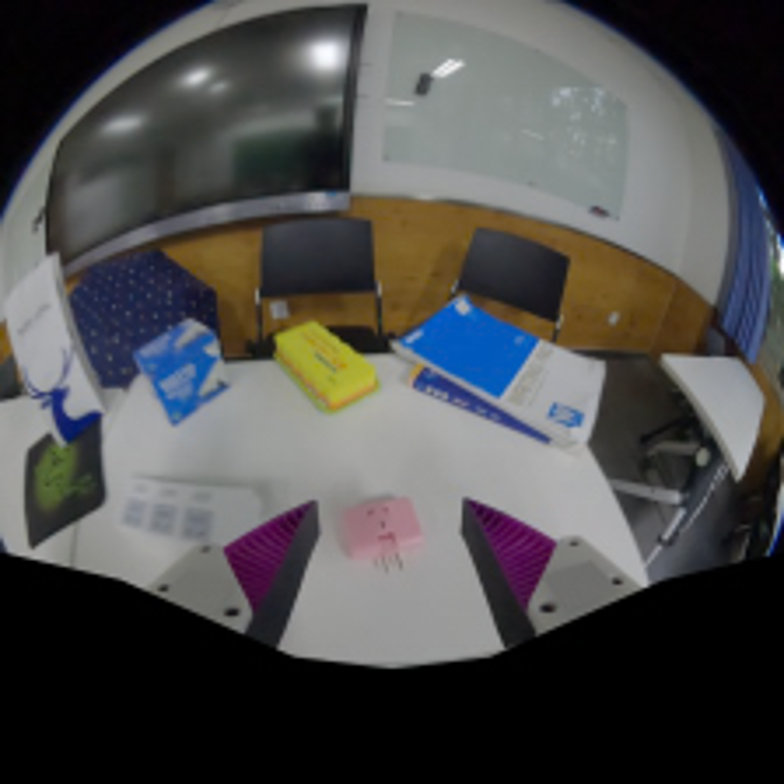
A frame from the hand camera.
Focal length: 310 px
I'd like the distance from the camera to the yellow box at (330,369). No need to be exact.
approximately 38 cm

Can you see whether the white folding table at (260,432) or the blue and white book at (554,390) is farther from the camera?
the blue and white book

